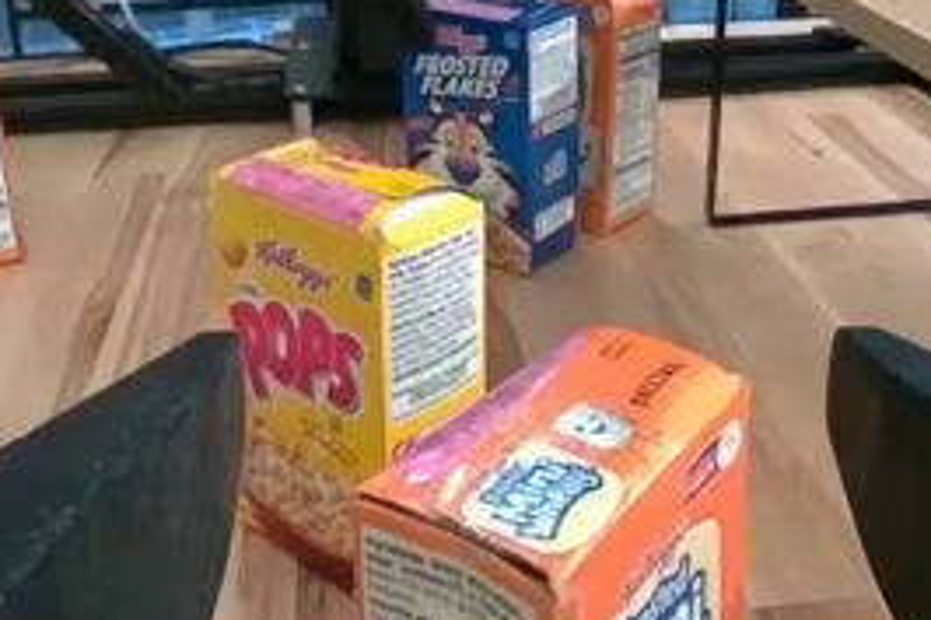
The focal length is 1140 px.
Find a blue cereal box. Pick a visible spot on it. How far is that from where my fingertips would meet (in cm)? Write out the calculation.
Where the fingertips would meet: pixel (551, 374), depth ≈ 10.9 cm
Blue cereal box: pixel (495, 89), depth ≈ 50.5 cm
Ahead = object depth - fingertip depth = 50.5 - 10.9 = 39.6 cm
Right of the fingertips ≈ 1.4 cm
Down from the fingertips ≈ -5.9 cm
Distance = √(ahead² + right² + down²) = √(39.6² + 1.4² + (-5.9)²) = 40.1 cm
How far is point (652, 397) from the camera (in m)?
0.21
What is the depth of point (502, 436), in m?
0.20
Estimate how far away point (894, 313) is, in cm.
49.2
